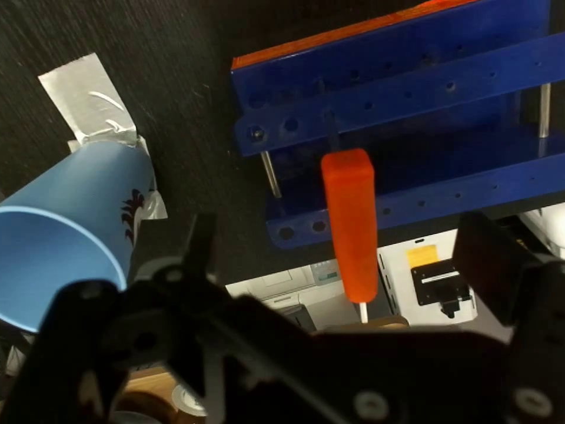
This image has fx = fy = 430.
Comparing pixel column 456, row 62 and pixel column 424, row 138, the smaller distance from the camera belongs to pixel column 456, row 62.
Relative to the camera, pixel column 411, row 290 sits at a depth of 44.7 inches.
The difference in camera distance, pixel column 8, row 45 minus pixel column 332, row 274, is -40.4 inches.
